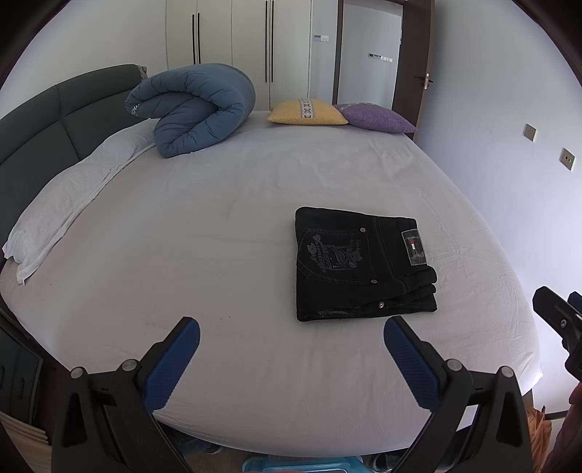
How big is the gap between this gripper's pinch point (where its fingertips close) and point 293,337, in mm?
178

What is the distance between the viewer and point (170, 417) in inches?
7.49

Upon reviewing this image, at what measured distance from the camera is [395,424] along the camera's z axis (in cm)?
19.0

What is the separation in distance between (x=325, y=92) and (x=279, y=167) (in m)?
2.173

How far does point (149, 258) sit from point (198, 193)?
9.85 inches

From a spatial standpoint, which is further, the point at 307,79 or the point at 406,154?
the point at 307,79

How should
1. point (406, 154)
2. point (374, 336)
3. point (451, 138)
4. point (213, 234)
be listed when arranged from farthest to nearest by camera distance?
point (451, 138) → point (406, 154) → point (213, 234) → point (374, 336)

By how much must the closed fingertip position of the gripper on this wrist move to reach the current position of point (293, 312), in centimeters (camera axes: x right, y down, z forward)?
(0.5, 5.7, 18.6)

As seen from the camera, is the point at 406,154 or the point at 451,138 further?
the point at 451,138

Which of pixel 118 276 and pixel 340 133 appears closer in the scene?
pixel 118 276

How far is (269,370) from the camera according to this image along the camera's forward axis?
0.827 ft

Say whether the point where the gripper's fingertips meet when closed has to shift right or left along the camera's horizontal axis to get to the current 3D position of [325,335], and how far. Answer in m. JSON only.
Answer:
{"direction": "right", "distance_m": 0.049}

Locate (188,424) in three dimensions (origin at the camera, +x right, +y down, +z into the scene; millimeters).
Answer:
(-125, 213, 189)

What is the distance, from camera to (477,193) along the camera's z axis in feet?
3.817

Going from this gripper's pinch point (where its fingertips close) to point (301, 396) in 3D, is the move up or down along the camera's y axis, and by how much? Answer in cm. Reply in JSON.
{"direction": "down", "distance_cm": 14.3}

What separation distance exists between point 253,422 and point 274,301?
17.8 cm

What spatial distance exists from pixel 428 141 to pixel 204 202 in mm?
2107

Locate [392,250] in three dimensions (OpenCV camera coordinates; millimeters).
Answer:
(196, 3, 396)

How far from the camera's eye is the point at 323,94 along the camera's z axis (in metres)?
2.113

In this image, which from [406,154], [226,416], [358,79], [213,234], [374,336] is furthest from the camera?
[358,79]

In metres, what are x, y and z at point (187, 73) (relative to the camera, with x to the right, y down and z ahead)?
(-0.438, -0.751, 0.653)

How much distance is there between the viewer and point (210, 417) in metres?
0.200

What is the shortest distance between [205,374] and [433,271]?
41.0cm

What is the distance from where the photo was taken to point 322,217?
0.472 meters

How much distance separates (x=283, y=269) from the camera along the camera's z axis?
1.235 ft

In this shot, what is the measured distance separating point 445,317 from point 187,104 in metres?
1.127

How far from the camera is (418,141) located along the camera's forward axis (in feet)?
5.990
